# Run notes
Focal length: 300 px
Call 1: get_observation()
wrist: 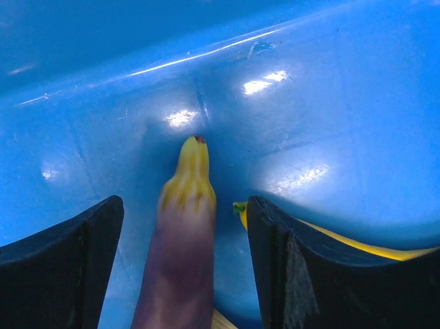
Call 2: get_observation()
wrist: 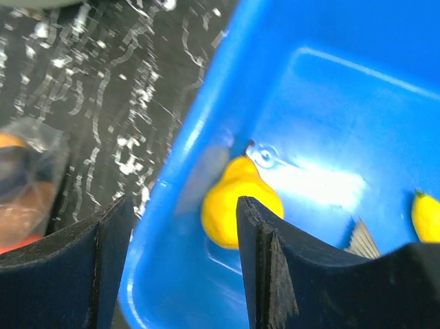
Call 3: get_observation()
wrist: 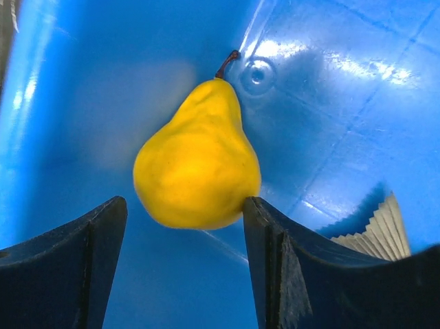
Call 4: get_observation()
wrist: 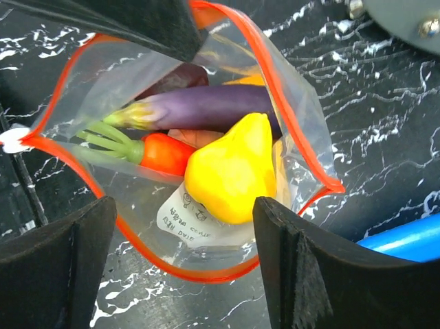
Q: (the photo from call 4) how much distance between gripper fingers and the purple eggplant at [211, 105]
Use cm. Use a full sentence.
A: The purple eggplant at [211, 105] lies roughly 12.5 centimetres from the fingertips.
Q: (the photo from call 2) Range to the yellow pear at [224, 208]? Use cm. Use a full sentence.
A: The depth of the yellow pear at [224, 208] is 23.6 centimetres.
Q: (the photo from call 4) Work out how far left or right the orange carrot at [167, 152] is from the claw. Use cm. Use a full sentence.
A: With respect to the gripper tips, the lateral displacement of the orange carrot at [167, 152] is 1.8 centimetres to the left.
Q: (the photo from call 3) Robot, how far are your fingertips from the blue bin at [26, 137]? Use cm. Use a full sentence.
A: The gap between the jaw tips and the blue bin at [26, 137] is about 7.7 centimetres.
